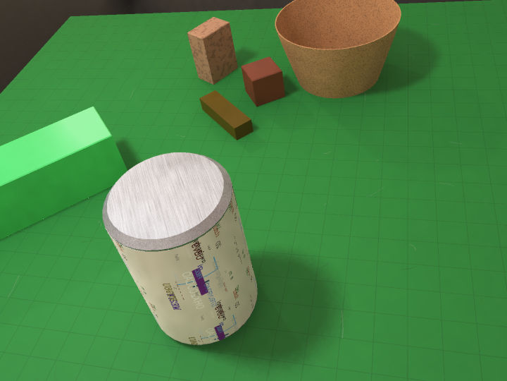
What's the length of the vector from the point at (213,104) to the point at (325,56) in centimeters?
11.9 centimeters
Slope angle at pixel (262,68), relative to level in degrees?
0 degrees
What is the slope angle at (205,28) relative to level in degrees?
0 degrees
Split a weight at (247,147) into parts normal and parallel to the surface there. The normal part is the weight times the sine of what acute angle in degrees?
90 degrees
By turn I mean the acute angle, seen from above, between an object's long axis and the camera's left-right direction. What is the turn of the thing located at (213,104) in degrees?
56 degrees
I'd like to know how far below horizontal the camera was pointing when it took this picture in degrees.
45 degrees
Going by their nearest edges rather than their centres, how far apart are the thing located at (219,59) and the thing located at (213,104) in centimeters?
3.2 centimeters
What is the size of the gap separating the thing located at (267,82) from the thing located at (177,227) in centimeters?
18.5 centimeters
